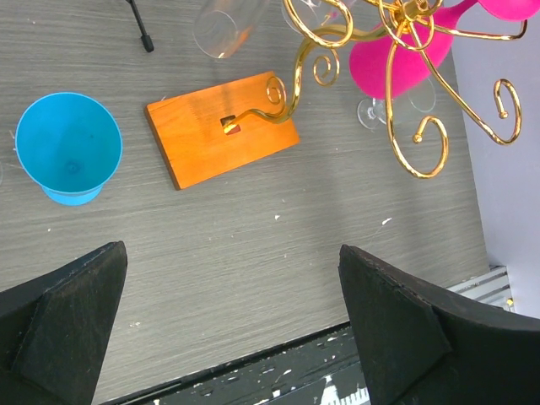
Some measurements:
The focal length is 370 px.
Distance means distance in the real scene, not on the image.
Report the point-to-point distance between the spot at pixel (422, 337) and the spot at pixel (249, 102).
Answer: Around 49.5 centimetres
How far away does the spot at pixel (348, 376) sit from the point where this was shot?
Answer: Around 60.3 centimetres
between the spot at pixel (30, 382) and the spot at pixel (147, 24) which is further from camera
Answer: The spot at pixel (147, 24)
